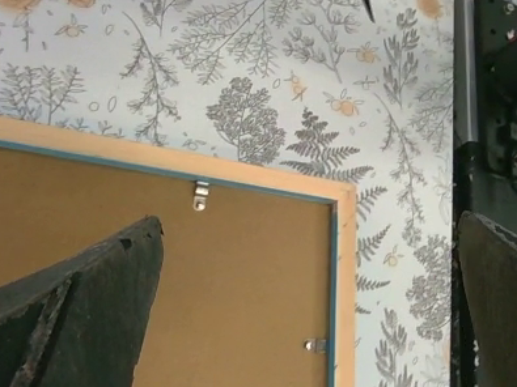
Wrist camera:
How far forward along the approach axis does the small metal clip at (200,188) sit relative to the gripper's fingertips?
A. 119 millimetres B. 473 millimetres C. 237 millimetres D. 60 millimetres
A
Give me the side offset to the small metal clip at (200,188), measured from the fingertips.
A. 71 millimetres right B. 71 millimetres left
B
